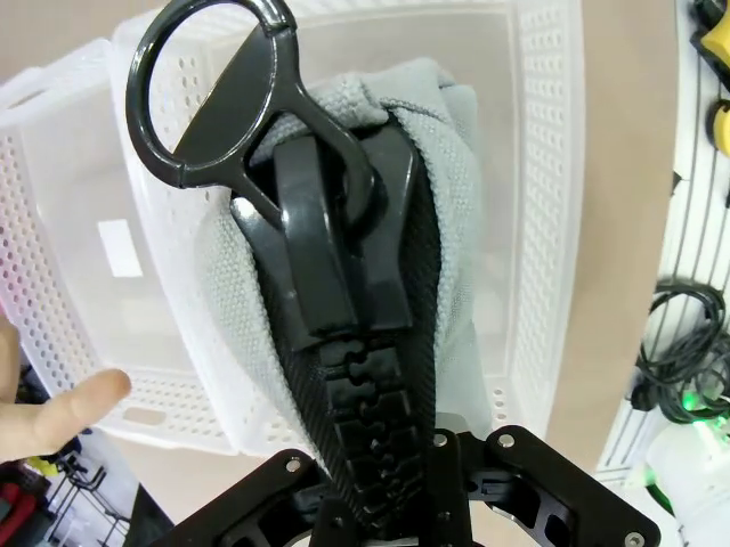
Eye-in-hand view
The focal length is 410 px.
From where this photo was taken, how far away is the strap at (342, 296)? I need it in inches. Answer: 2.6 in
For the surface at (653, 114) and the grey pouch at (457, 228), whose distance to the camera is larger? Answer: the surface at (653, 114)
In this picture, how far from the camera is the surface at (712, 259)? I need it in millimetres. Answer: 364 mm
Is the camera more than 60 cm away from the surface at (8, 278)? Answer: no
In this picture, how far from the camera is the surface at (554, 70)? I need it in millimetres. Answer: 156 mm
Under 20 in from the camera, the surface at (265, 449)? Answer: yes
